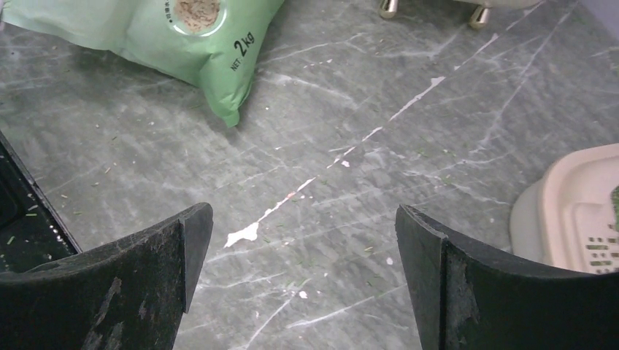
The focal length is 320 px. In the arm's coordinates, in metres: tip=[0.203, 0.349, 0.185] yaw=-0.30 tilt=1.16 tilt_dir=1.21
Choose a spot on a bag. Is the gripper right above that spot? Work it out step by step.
Bag: at (194, 39)
Spot straight below the gripper: (285, 242)
Error right in the image ≈ -0.089 m
Error up in the image ≈ 0.168 m
Image right, in the arm's axes = (cos(yaw), sin(yaw)) = (cos(-0.30), sin(-0.30)) = (0.955, -0.296)
Image up, in the arm's axes = (-sin(yaw), cos(yaw)) = (0.296, 0.955)
Move = error right * image right + error up * image up = -0.089 * (0.955, -0.296) + 0.168 * (0.296, 0.955) = (-0.035, 0.187) m
New position = tip + move = (0.203, 0.349) + (-0.035, 0.187) = (0.168, 0.536) m
Distance to move = sqrt((-0.035)^2 + 0.187^2) = 0.190 m
Lined up (within 0.02 m)? 0.190 >= 0.02, so no
